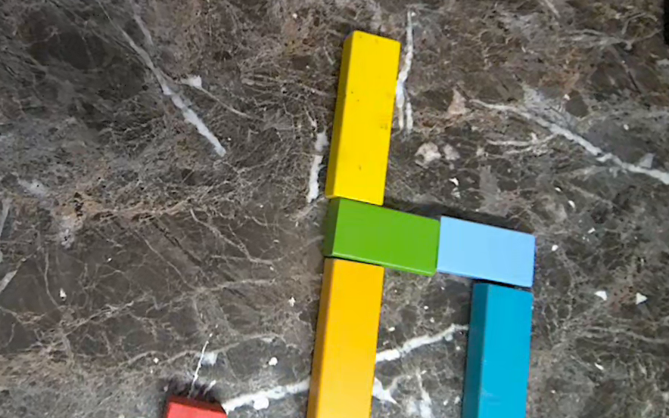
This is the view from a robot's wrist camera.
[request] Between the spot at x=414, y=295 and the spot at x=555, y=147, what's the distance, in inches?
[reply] 5.2
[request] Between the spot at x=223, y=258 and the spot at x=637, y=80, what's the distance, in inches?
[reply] 11.8
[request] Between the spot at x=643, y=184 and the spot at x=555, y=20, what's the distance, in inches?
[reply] 4.5
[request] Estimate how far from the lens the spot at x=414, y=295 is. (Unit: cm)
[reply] 31.0
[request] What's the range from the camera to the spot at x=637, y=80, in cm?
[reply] 38.4
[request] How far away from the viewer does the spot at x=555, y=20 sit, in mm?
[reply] 364
